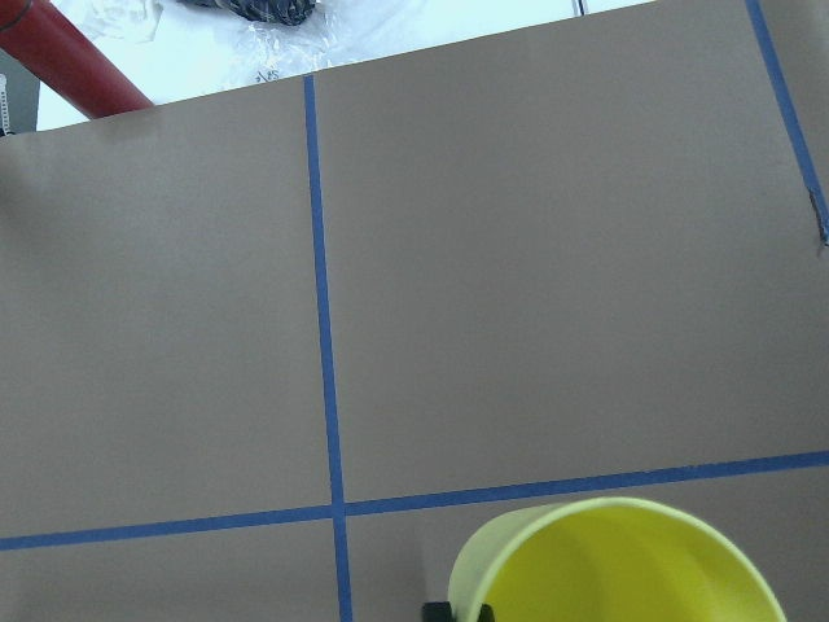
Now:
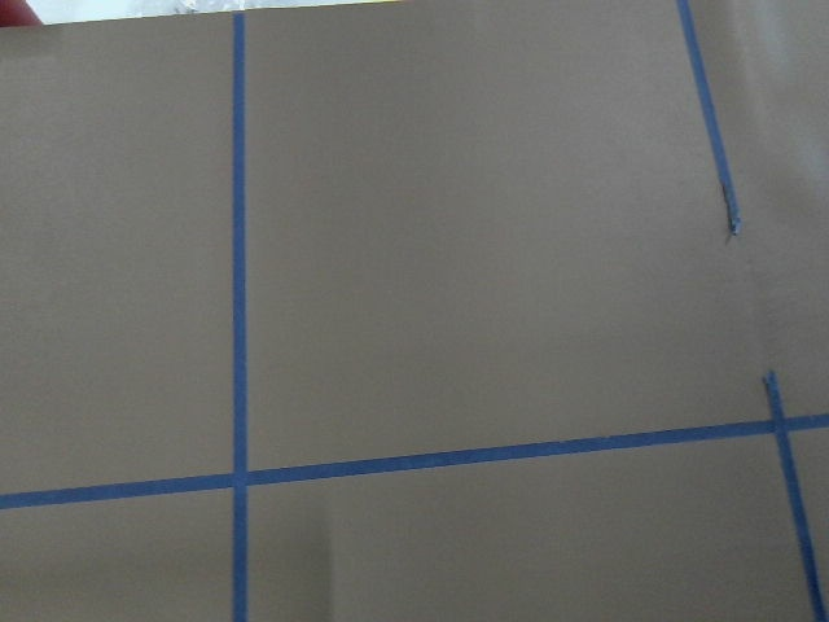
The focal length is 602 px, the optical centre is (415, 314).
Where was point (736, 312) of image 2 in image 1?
out of view
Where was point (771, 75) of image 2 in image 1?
out of view
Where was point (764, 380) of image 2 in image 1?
out of view
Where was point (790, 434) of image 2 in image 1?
out of view
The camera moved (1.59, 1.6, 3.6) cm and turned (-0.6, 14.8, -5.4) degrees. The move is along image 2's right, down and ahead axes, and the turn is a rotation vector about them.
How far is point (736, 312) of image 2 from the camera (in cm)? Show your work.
In image 1: out of view, so can't triangulate
Depth by eye ≈ 48.0 cm
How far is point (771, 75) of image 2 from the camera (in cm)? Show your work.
In image 1: out of view, so can't triangulate
Depth by eye ≈ 52.7 cm
